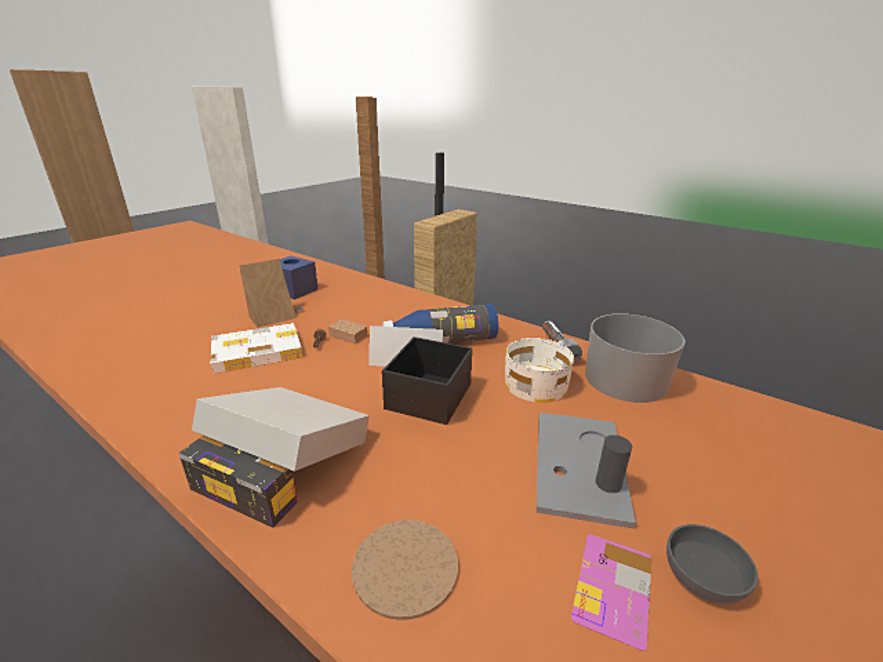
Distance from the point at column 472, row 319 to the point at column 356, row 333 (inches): 7.2
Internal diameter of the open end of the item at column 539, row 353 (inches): 3.4
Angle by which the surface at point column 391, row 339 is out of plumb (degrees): 17
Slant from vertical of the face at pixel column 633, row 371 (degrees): 2
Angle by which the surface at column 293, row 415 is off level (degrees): 26
